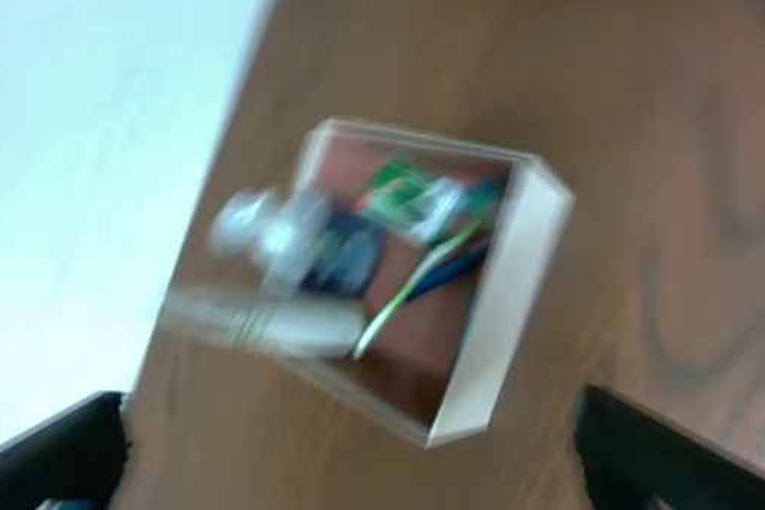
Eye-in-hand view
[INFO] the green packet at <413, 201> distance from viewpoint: 41.4 cm
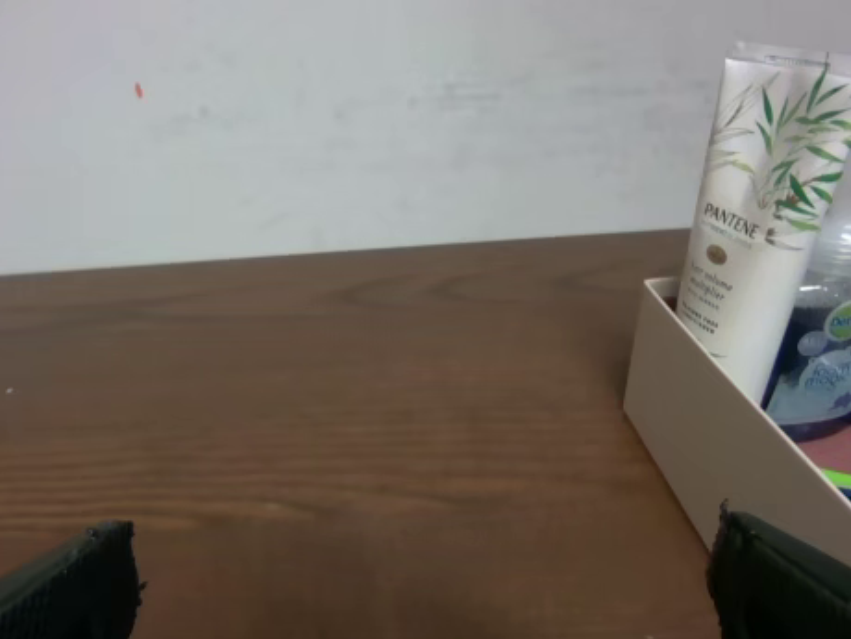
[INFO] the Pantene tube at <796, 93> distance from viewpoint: 23.5 cm
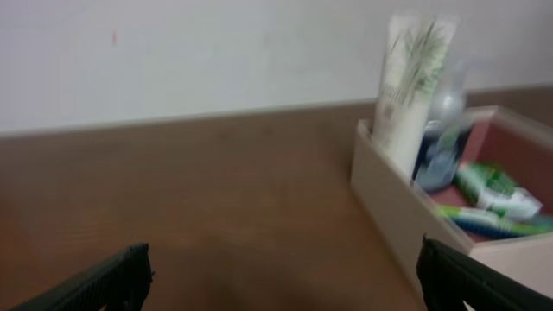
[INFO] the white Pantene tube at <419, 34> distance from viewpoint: 23.8 cm
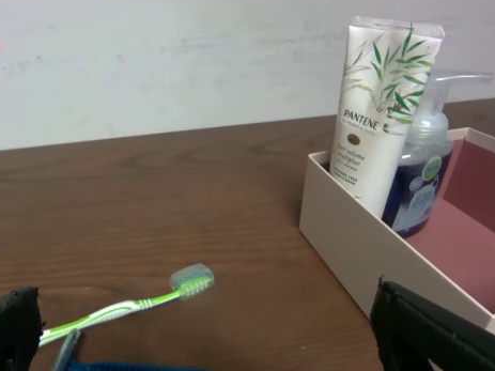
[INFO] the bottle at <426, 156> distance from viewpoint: 30.1 cm
